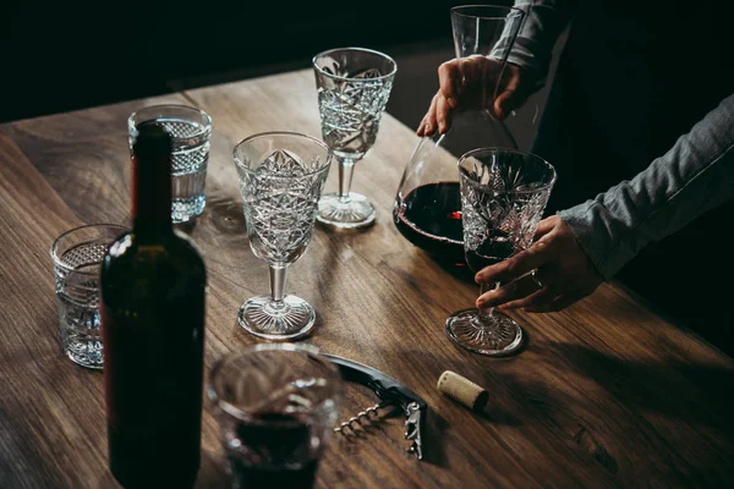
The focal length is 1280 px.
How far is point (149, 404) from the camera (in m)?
0.870
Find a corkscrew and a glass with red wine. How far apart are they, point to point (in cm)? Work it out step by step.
Corkscrew: pixel (387, 399), depth ≈ 103.2 cm
Glass with red wine: pixel (497, 234), depth ≈ 110.3 cm
Difference in the image plane ≈ 16.4 cm
Depth difference = 110.3 - 103.2 = 7.1 cm
Total distance = √(difference in the image plane² + depth difference²) = √(16.4² + 7.1²) = 17.9 cm
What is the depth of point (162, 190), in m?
0.827
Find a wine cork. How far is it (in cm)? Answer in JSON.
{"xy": [463, 390], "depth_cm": 103.3}
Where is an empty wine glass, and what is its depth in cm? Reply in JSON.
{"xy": [280, 223], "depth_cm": 107.2}
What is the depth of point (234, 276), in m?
1.182
